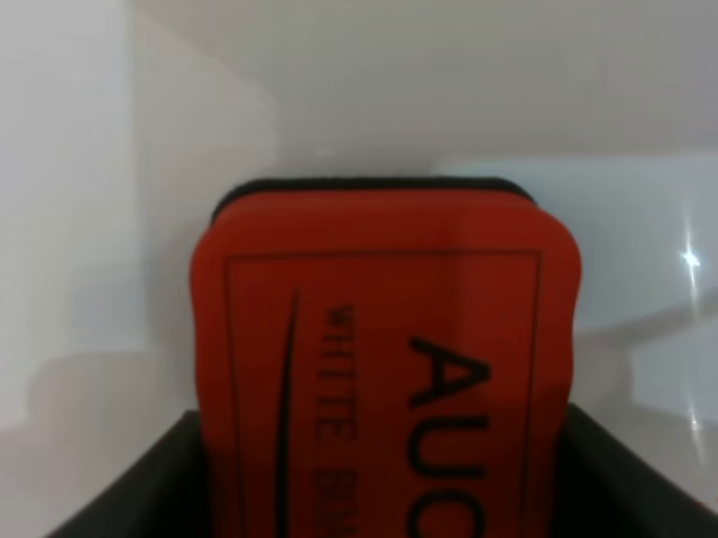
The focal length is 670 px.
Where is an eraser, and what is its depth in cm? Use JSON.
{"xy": [381, 359], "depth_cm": 9.0}
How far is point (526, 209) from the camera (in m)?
0.087
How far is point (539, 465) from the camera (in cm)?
9.3
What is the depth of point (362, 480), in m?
0.094
